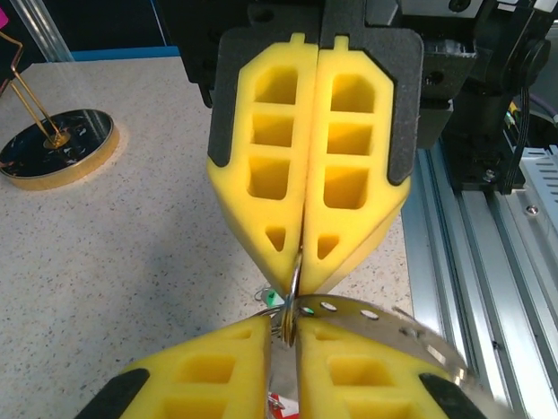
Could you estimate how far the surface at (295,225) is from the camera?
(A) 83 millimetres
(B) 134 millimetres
(A)
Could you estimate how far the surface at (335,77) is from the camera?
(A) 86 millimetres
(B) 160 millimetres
(A)
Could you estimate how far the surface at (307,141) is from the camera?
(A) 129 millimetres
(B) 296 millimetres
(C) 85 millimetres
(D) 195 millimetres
(C)
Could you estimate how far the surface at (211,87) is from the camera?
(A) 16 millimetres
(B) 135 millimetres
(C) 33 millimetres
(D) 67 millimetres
(B)
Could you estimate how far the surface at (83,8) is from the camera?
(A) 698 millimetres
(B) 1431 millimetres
(A)
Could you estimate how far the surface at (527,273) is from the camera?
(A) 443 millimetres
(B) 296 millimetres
(B)
